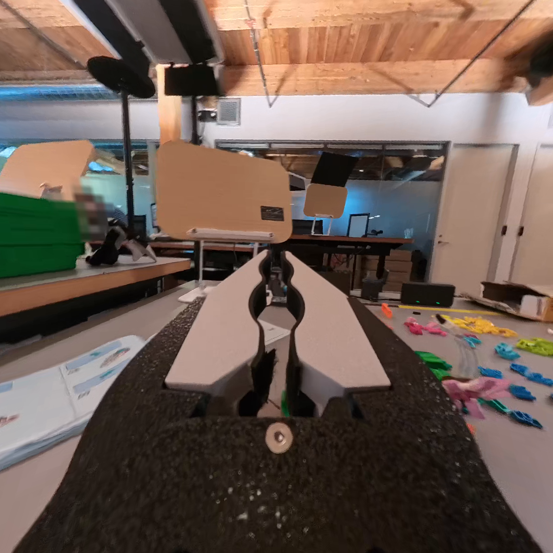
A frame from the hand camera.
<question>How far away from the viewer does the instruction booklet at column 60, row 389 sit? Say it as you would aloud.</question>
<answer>Twenty-three centimetres</answer>
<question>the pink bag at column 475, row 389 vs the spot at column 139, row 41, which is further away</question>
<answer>The spot at column 139, row 41</answer>
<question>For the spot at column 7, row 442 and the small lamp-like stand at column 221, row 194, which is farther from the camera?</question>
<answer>The small lamp-like stand at column 221, row 194</answer>
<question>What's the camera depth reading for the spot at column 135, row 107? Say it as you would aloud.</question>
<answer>Three hundred eighty-three centimetres</answer>
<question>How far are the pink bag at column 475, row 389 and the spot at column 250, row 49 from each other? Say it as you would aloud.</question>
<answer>Four hundred fifty-five centimetres</answer>
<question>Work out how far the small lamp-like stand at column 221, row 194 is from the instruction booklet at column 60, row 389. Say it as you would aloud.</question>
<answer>Forty-eight centimetres</answer>
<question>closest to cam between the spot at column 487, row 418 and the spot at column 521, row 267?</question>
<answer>The spot at column 487, row 418</answer>
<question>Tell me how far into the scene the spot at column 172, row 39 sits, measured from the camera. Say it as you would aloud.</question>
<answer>Fifty-nine centimetres</answer>
